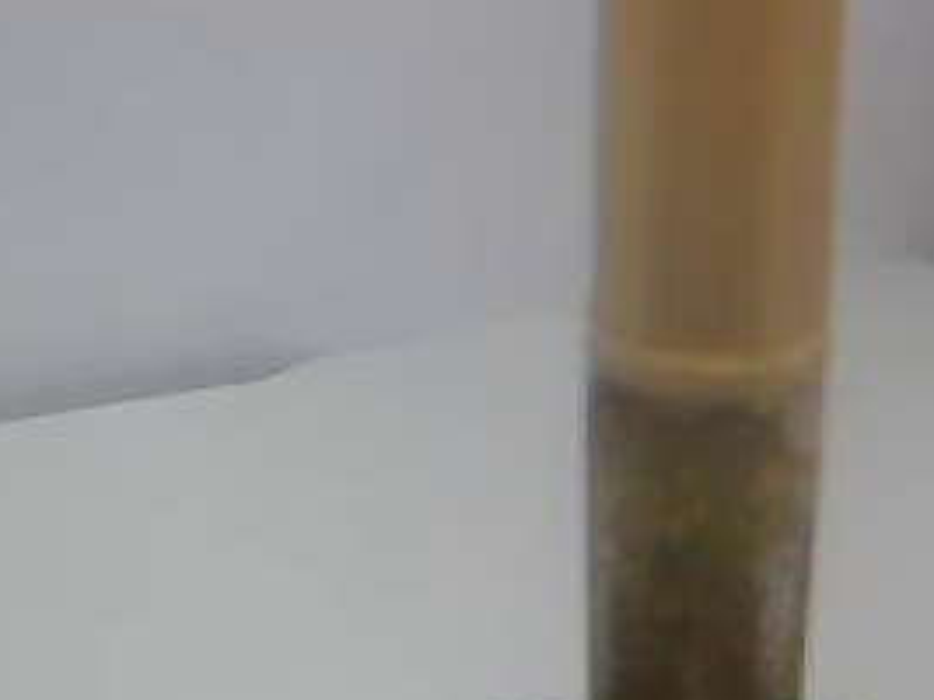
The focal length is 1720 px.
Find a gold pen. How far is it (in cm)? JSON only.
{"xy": [722, 302], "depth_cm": 9.3}
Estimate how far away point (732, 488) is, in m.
0.097
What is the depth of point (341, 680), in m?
0.628
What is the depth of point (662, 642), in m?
0.101
